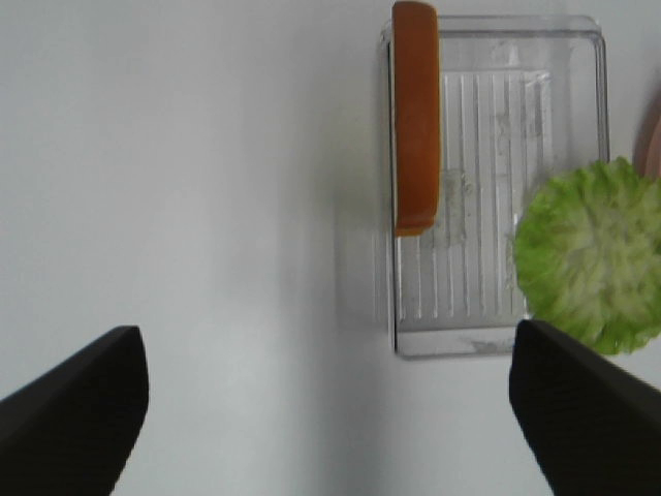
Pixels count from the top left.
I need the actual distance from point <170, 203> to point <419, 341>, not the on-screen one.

It's about 18.9 centimeters.

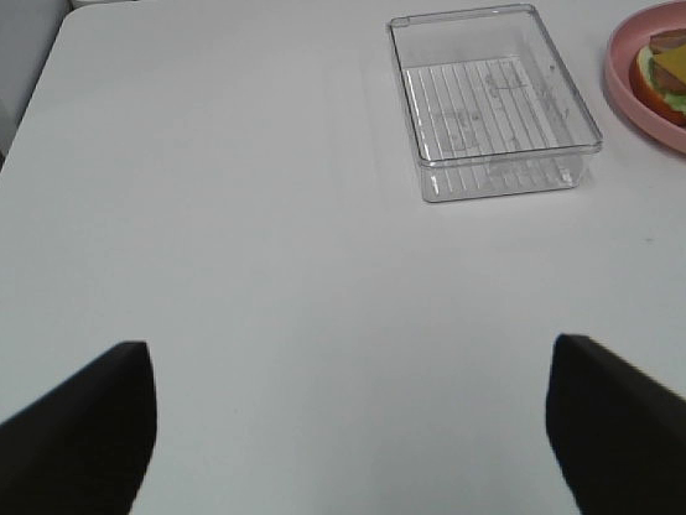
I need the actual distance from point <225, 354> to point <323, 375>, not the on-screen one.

It's about 6.6 centimeters.

